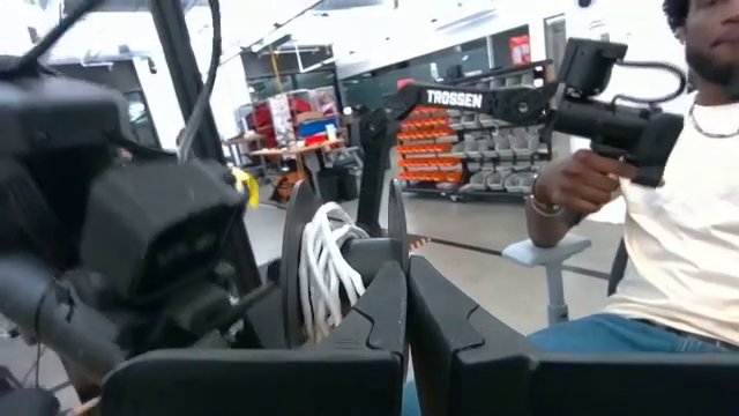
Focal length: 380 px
Quick one: depth of point (x=502, y=163) in m? Tell me briefly.
=> The camera is 3.5 m from point (x=502, y=163).
So which is further, point (x=53, y=172) or point (x=713, y=165)? Tell me briefly.
=> Point (x=713, y=165) is deeper.
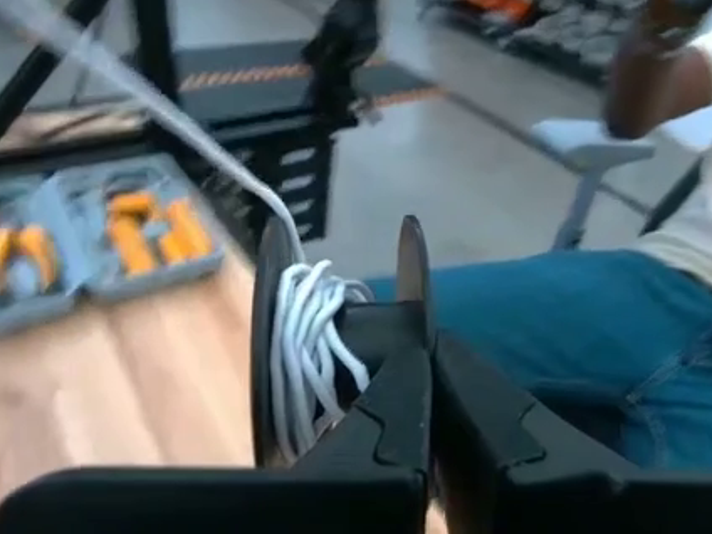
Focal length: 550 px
Quick one: depth of point (x=41, y=471) in m? Tell me briefly.
=> The camera is 0.4 m from point (x=41, y=471).
So which is further, point (x=146, y=170) or point (x=452, y=212)? Tell me briefly.
=> Point (x=452, y=212) is deeper.
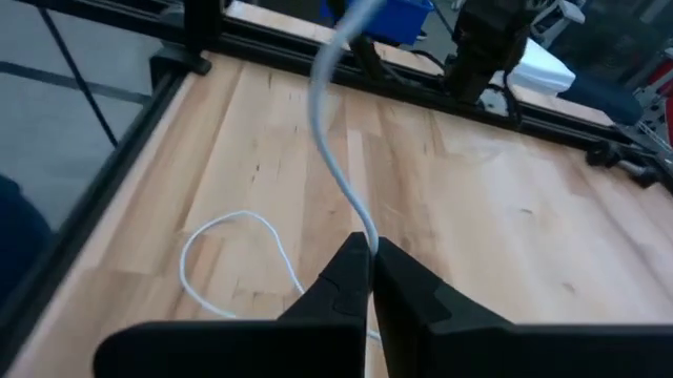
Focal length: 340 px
Quick one: depth of point (x=358, y=226) in m? Tell me briefly.
=> The camera is 0.3 m from point (x=358, y=226).
So which is further, point (x=47, y=148) or point (x=585, y=78)? Tell me briefly.
=> Point (x=585, y=78) is deeper.
